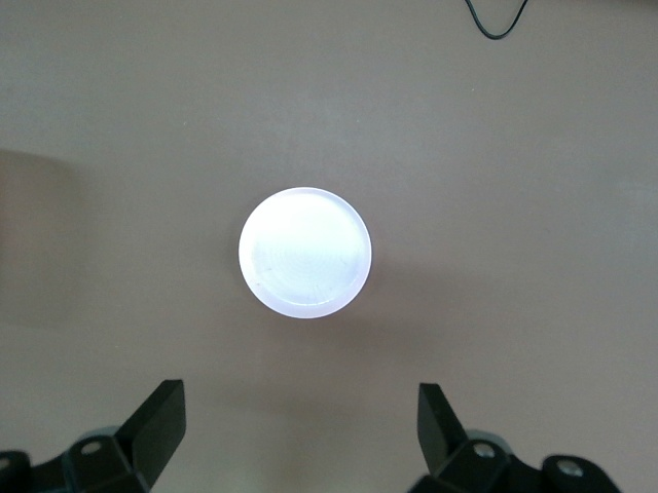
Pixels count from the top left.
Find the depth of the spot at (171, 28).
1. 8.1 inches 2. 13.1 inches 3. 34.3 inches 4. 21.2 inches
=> 4
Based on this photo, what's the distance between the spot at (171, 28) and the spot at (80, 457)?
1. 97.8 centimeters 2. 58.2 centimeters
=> 2
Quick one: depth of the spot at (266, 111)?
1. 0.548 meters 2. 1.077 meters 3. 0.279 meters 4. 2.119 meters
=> 1
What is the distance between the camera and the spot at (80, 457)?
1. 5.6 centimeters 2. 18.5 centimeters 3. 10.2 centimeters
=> 3
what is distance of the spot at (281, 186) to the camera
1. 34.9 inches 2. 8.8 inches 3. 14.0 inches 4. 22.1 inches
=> 4
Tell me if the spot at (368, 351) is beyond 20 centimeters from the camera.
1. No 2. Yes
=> 2
